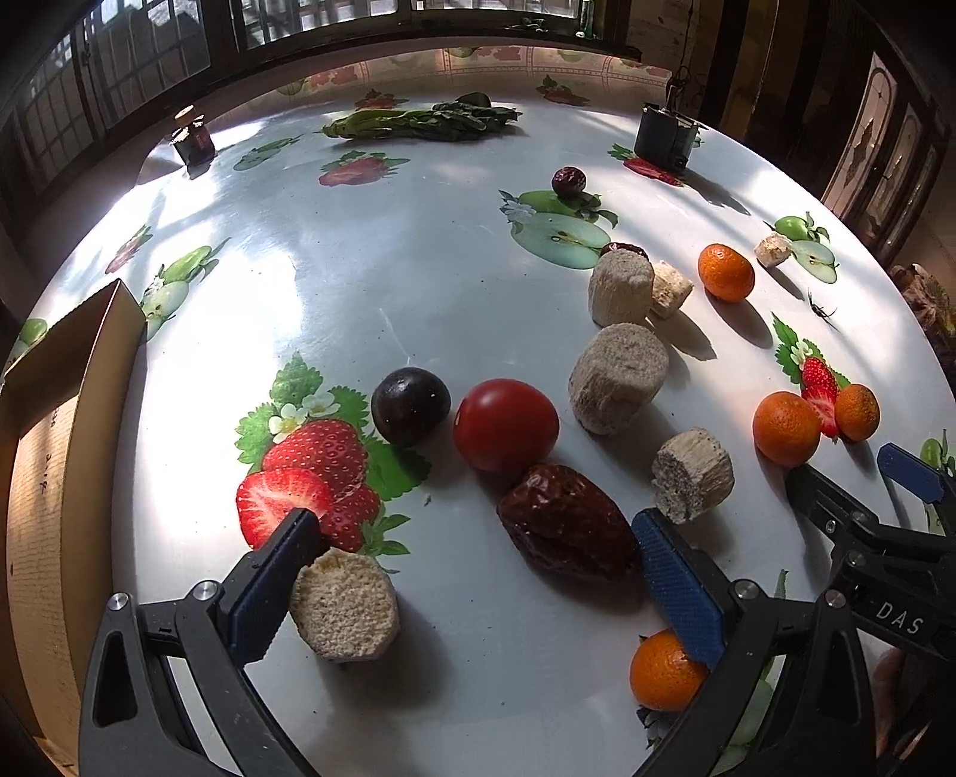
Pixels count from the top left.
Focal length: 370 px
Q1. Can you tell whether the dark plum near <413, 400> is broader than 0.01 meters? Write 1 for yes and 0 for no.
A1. 1

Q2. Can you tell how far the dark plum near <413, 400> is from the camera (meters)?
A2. 0.114 meters

